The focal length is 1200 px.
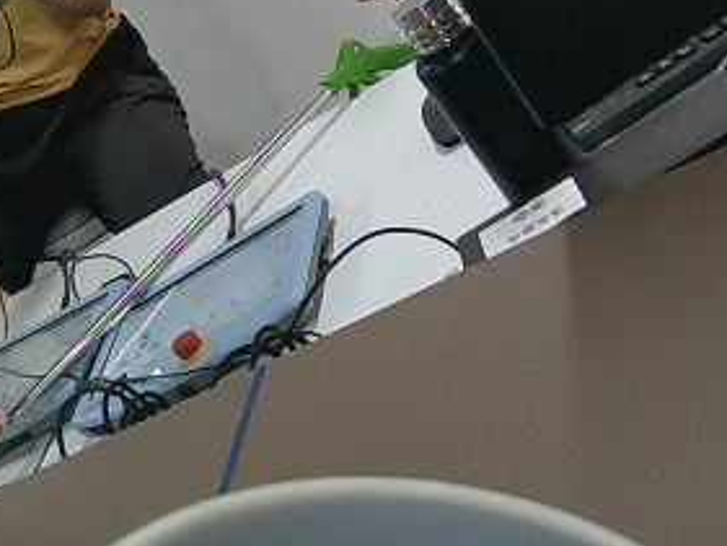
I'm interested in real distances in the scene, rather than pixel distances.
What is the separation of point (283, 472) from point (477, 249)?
9.29 inches

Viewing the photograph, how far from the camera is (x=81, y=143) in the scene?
76.06 inches

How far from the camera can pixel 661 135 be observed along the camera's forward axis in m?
0.852

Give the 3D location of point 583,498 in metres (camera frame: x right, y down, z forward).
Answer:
(0.103, 0.106, 0.576)

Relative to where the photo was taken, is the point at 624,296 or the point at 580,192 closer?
the point at 624,296

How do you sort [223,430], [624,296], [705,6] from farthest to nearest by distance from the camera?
[223,430] → [705,6] → [624,296]

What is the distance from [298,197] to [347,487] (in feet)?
4.011

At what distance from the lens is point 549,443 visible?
620 mm

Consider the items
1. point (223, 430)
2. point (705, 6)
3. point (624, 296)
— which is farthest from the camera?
point (223, 430)

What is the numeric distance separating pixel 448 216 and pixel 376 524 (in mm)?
957

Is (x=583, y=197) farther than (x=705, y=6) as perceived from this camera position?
Yes

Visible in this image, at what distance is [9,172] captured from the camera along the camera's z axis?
1965 millimetres

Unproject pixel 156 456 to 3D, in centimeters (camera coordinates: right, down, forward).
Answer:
(-15.2, 13.5, 87.1)

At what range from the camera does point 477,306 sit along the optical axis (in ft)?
2.487

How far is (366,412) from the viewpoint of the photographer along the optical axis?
745 millimetres

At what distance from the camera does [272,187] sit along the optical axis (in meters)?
1.448

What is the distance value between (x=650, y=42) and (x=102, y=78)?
1.368m

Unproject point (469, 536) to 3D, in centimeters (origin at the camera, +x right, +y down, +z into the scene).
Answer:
(1.4, 3.5, 16.3)

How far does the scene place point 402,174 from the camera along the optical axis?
125.0 cm

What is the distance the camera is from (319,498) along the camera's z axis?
6.27 inches

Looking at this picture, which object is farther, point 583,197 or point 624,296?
point 583,197

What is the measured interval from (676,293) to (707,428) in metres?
0.107

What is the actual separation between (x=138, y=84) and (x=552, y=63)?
4.280 feet
